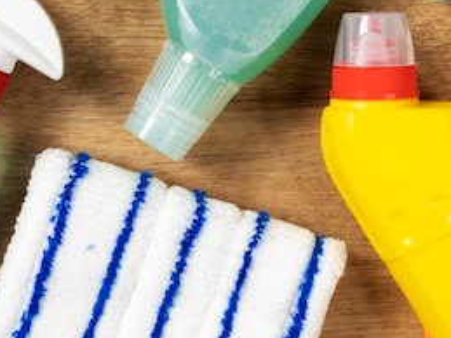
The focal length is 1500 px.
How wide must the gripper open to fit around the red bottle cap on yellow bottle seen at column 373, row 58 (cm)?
Looks like 4.4 cm.

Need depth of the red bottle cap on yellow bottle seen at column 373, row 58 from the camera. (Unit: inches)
The depth is 30.0 in.

